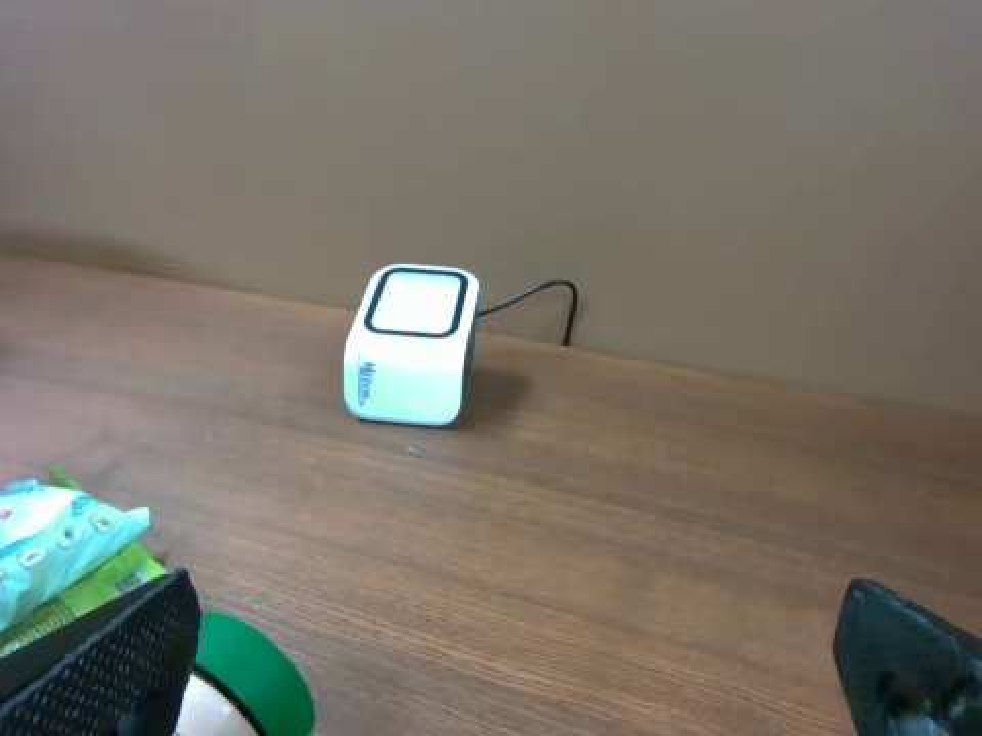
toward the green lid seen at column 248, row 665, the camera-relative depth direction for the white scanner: closer
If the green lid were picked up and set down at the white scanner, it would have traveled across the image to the right.
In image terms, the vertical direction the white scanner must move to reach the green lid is down.
